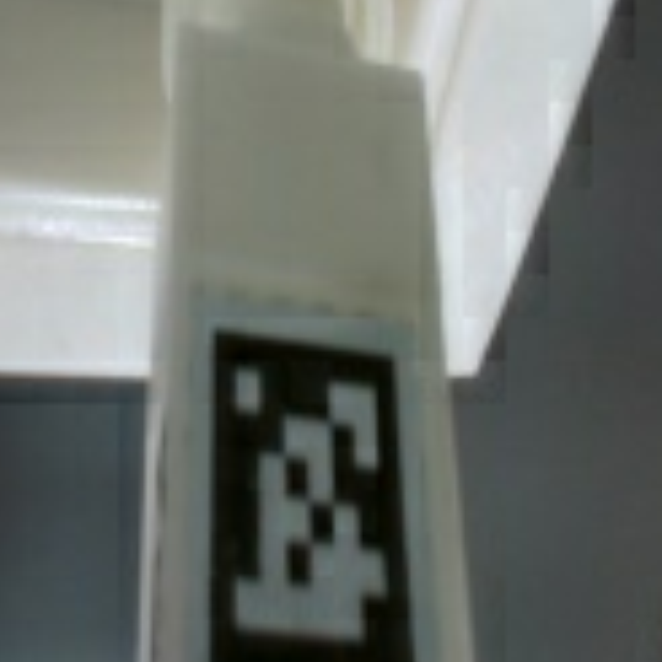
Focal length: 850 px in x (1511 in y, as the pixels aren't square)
Is the spot at pixel (34, 427) more than 100 millimetres from where the picture was taken? Answer yes or no.
yes
What is the distance between the camera and the spot at pixel (250, 508)?
84 millimetres
Measure how much further back the spot at pixel (643, 589) is relative to the spot at pixel (519, 282).
82 millimetres
the depth at the spot at pixel (78, 148)?
127 millimetres
What's the depth of the spot at pixel (29, 309) in this frame?
137 millimetres
What is the direct line distance between the spot at pixel (250, 508) and the spot at pixel (34, 427)?
135 millimetres
